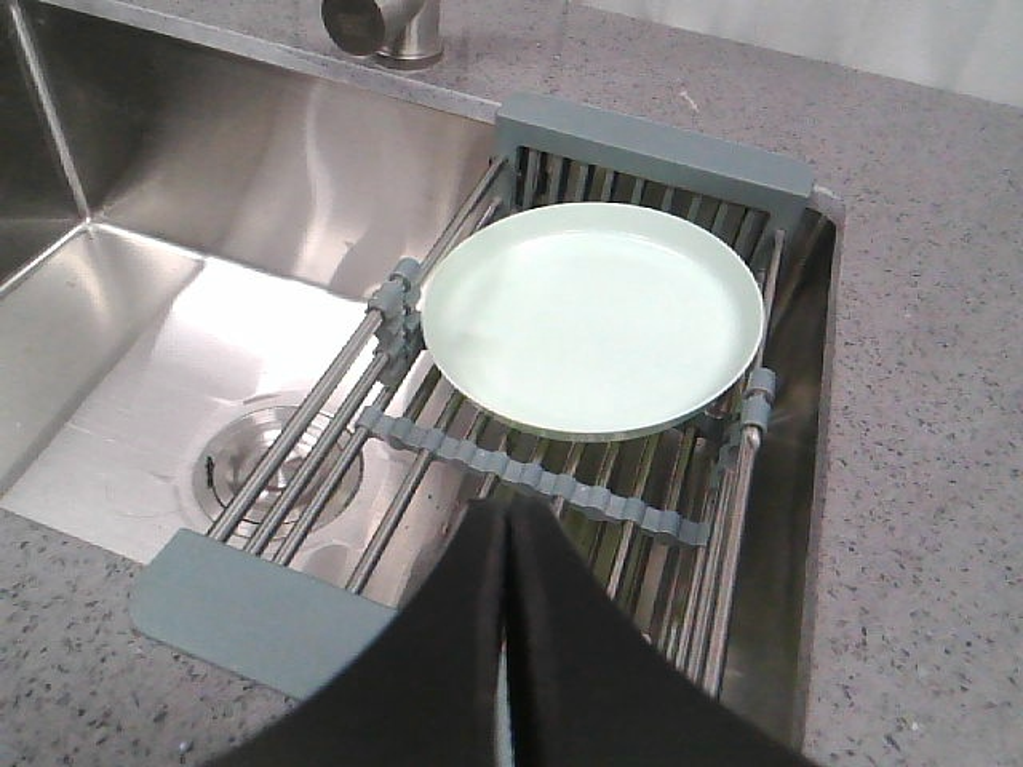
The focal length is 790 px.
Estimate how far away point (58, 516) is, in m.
0.469
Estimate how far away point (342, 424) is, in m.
0.342
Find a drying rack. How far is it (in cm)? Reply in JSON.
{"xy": [651, 507], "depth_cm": 32.3}
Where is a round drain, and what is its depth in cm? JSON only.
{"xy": [232, 454], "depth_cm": 50.9}
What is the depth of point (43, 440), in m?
0.507
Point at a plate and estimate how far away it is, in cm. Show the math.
Position in the image: (587, 320)
Edges: (422, 321), (763, 321)
Span in the image = 763 − 422 = 341 px
Real span ≈ 17.0 cm
Distance = focal length × real span / span in the image = 790 × 17.0 / 341 = 39.4 cm
